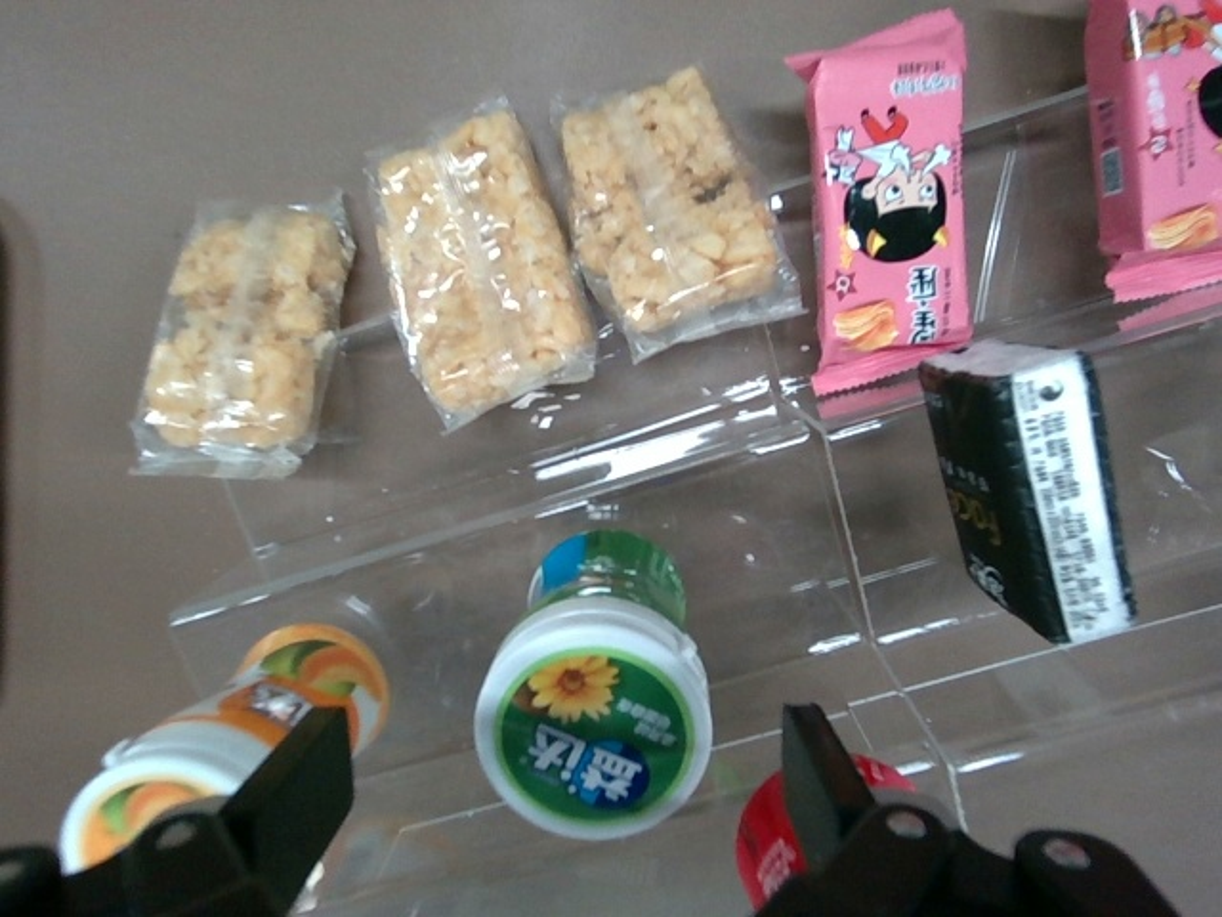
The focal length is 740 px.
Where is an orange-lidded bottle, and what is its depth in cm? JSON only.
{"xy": [216, 751], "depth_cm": 17.5}
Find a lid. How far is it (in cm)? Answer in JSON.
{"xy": [558, 768], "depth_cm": 16.7}
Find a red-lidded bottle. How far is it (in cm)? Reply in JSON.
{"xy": [766, 837], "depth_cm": 17.2}
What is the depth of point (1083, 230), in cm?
30.2
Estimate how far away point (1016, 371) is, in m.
0.177
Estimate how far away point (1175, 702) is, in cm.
33.6
